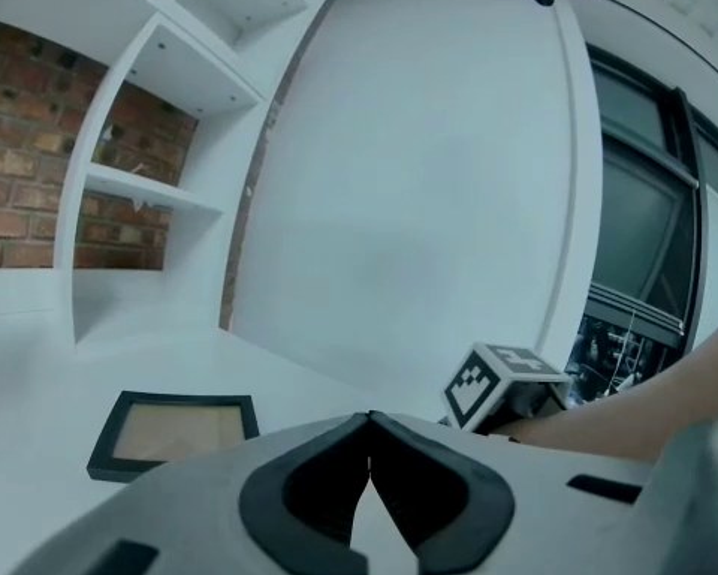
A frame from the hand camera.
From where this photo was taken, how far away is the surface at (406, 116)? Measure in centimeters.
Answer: ~62.0 cm
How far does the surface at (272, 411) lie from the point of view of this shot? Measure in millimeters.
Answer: ~248 mm
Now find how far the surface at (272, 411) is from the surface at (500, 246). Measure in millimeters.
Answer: ~637 mm
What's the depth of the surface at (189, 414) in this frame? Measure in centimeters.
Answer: ~18.5 cm
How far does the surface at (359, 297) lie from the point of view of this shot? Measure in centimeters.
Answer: ~67.1 cm
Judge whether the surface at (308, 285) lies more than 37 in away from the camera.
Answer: No
